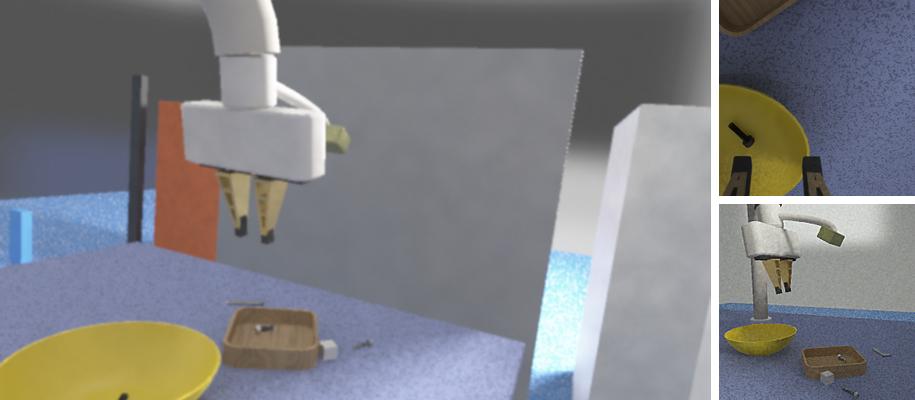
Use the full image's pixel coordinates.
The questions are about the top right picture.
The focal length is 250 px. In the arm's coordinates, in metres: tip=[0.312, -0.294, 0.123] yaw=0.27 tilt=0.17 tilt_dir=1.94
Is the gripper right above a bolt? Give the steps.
Bolt: pixel (742, 135)
Where the gripper would land: (780, 46)
Error right in the picture ≈ -0.047 m
Error up in the picture ≈ -0.117 m
Picture right, in the arm's axes = (cos(yaw), sin(yaw)) = (cos(0.27), sin(0.27)) = (0.964, 0.267)
Picture up, in the arm's axes = (-sin(yaw), cos(yaw)) = (-0.267, 0.964)
Move = error right × picture right + error up × picture up = -0.047 × (0.964, 0.267) + (-0.117) × (-0.267, 0.964) = (-0.014, -0.125) m
Target = tip + move = (0.312, -0.294) + (-0.014, -0.125) = (0.298, -0.419) m
Length of the move = √((-0.014)² + (-0.125)²) = 0.126 m
Lined up (within 0.02 m)? 0.126 ≥ 0.02, so no
